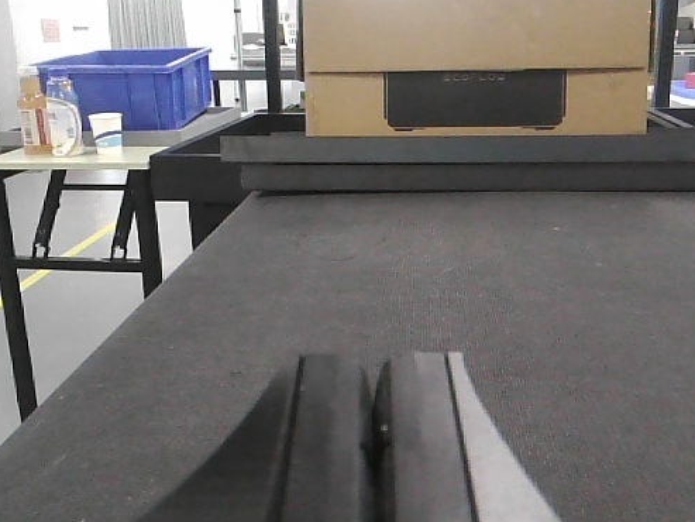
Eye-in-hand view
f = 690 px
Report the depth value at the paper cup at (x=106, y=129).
144.8 centimeters
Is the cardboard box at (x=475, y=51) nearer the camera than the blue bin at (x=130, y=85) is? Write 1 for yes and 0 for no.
1
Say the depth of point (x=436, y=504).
8.2 centimeters
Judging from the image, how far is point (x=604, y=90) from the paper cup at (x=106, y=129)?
99.7 centimeters
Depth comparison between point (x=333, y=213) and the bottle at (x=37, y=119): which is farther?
the bottle at (x=37, y=119)
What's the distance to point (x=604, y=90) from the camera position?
93.3 centimeters
